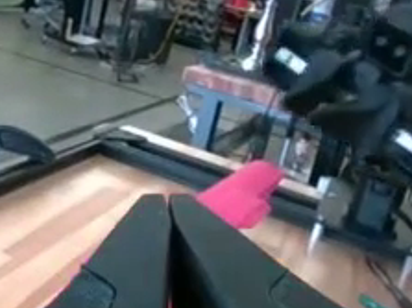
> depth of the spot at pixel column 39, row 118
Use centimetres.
393
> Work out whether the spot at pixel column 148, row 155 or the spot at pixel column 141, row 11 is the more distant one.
spot at pixel column 141, row 11
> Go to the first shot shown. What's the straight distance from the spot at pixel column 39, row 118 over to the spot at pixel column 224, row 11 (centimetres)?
208
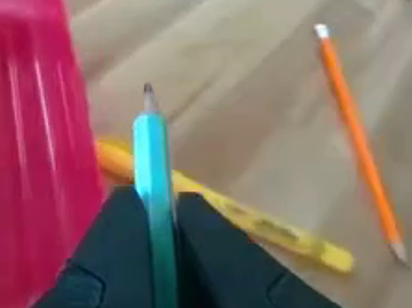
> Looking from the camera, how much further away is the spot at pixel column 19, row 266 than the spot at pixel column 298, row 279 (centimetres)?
16
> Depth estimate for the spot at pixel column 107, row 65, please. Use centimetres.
33
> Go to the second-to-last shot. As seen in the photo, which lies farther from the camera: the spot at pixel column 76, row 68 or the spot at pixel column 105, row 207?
spot at pixel column 76, row 68
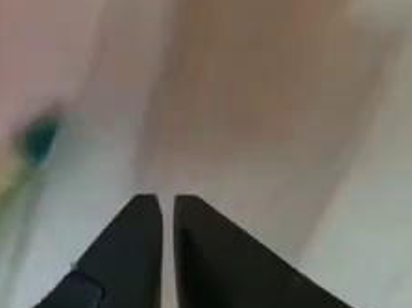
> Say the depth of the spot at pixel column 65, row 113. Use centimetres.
12
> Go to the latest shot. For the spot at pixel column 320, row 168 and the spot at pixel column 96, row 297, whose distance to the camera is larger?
spot at pixel column 320, row 168
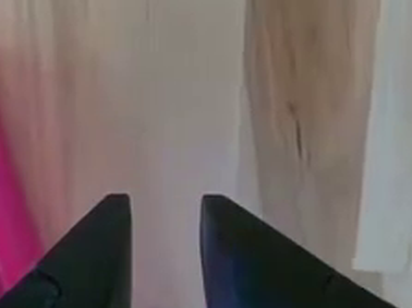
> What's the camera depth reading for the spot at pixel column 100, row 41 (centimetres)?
22
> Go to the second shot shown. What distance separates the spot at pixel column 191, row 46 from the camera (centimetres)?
37
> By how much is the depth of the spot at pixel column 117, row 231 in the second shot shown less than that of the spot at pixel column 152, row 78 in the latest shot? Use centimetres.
14
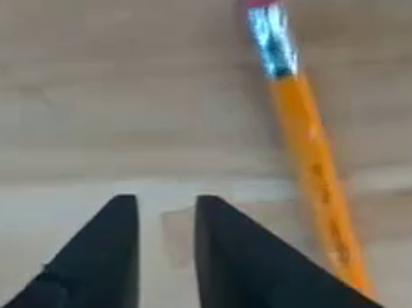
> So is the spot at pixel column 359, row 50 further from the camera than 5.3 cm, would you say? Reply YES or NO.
YES
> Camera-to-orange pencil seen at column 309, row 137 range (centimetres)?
13
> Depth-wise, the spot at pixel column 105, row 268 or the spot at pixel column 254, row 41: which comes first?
spot at pixel column 105, row 268
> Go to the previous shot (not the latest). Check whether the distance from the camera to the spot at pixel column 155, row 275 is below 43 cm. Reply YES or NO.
YES
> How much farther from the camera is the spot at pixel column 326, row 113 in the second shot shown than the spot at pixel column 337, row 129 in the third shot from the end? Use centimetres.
25
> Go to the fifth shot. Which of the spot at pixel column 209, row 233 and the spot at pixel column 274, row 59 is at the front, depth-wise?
spot at pixel column 209, row 233
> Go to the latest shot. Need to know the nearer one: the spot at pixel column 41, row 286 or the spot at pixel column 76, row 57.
spot at pixel column 41, row 286
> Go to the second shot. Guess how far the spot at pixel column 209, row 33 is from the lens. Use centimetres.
39
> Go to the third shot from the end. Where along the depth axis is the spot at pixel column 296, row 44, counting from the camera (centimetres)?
11
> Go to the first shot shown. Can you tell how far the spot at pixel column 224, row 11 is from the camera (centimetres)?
524
